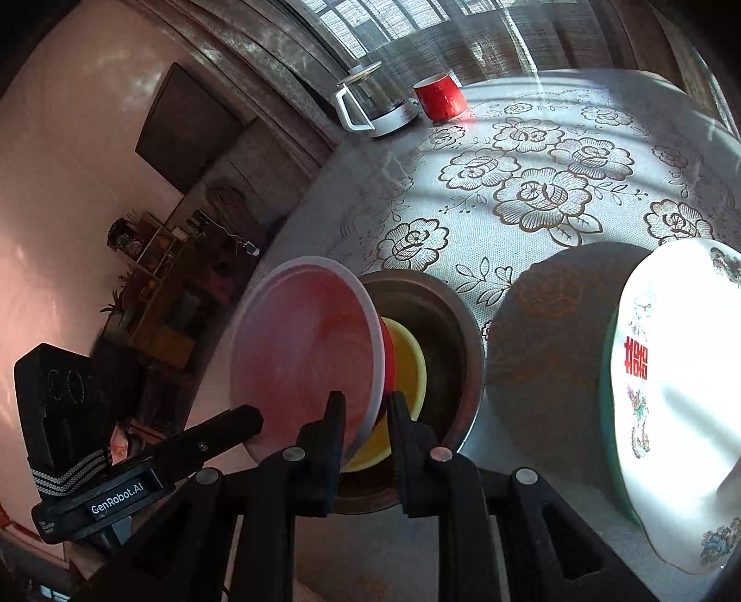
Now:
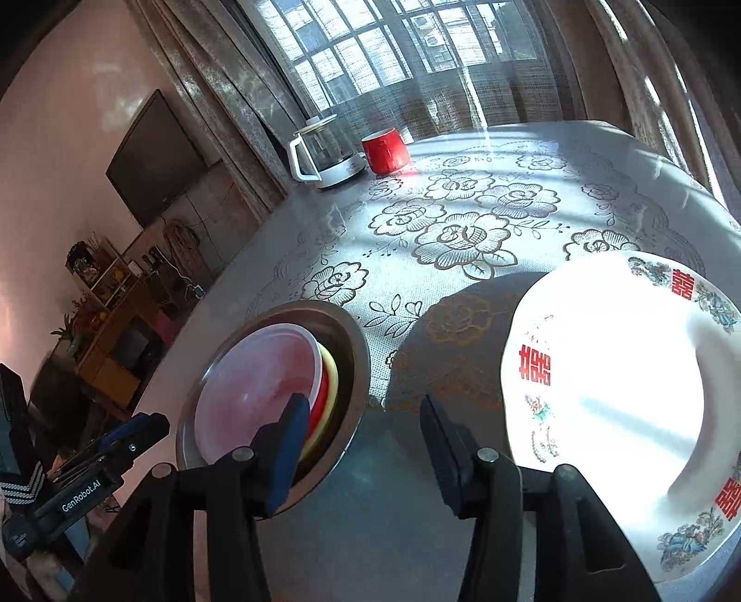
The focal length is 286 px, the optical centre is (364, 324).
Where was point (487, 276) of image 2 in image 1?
[575, 243]
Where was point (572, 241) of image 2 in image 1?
[652, 211]
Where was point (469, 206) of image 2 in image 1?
[543, 160]
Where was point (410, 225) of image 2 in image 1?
[484, 179]
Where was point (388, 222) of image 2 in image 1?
[459, 175]
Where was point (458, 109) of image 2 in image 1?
[504, 51]
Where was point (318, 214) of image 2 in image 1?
[377, 165]
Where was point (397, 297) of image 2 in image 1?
[485, 260]
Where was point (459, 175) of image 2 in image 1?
[525, 125]
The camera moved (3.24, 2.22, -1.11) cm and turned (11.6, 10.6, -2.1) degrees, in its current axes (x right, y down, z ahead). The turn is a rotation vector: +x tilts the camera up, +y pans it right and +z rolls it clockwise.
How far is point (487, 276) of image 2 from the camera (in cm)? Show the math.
Match in image 1: (575, 243)
Lens distortion: too large to triangulate
Depth: about 24.0 cm
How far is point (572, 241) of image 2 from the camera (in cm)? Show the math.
Match in image 1: (652, 211)
Lens distortion: too large to triangulate
Depth: about 22.1 cm
